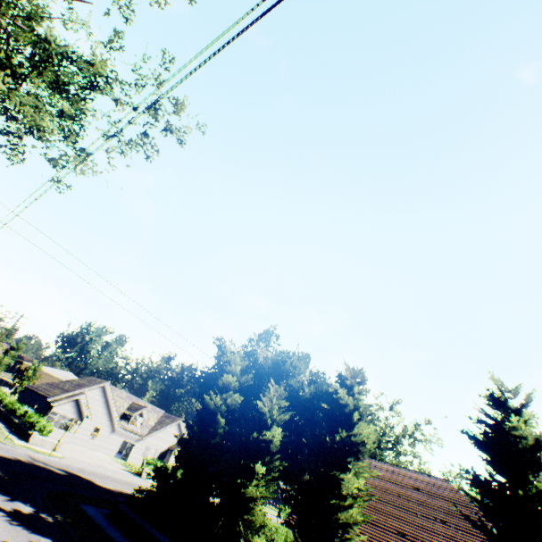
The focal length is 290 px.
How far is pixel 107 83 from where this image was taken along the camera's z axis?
44.9 ft

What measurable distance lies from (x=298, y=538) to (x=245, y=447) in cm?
430

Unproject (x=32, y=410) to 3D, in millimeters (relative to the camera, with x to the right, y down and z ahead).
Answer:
(-20324, 11872, 24376)

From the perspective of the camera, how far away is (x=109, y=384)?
131ft

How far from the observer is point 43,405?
34.7 meters

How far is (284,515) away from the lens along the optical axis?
52244 mm

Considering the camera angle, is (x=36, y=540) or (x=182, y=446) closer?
(x=36, y=540)

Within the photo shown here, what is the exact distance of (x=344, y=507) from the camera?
1188cm

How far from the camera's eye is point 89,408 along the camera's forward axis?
36610 mm

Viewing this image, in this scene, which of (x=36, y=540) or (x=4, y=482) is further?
(x=4, y=482)

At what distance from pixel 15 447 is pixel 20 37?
27.6m

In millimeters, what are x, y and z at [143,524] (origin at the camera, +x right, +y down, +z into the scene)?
(-6456, 12799, 14552)

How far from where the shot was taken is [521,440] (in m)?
10.6

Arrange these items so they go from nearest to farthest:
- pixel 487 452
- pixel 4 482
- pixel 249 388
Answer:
pixel 487 452
pixel 4 482
pixel 249 388

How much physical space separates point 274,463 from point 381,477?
6.97 metres

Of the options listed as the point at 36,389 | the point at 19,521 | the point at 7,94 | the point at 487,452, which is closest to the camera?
the point at 487,452

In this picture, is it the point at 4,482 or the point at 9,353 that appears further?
the point at 9,353

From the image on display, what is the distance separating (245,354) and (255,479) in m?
9.62

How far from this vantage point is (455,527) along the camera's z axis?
13.5 metres

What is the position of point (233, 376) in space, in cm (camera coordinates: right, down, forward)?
(-263, 735, 1999)

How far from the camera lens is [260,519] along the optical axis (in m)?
13.9

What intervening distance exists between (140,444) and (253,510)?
3751 centimetres

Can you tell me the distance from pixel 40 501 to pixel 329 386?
17185 millimetres
